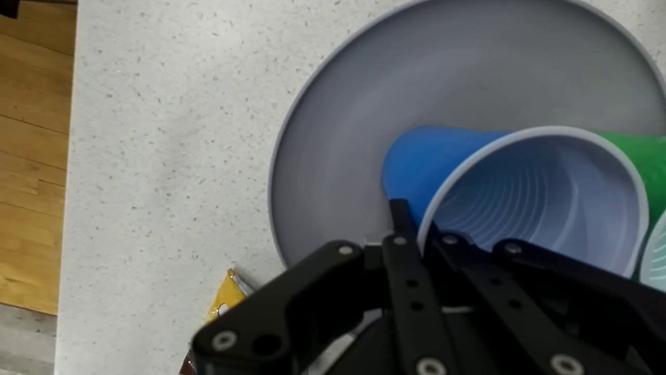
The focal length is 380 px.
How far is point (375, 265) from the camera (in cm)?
12.1
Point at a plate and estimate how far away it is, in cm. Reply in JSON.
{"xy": [328, 183], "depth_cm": 26.0}
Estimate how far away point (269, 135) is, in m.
0.252
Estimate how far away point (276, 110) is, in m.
0.246
